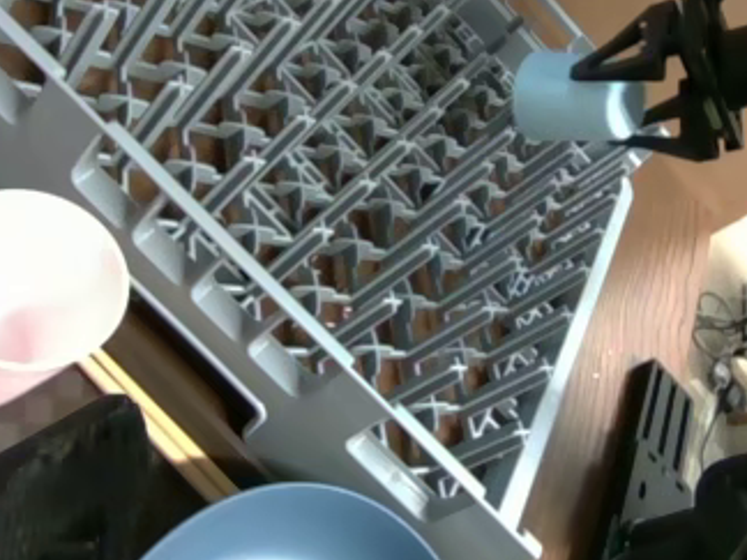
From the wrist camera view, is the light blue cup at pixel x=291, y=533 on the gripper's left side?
yep
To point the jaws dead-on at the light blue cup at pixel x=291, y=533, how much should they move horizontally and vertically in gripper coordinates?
left by 8.9 cm, then down by 24.5 cm
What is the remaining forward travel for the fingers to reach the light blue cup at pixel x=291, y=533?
about 17.8 cm
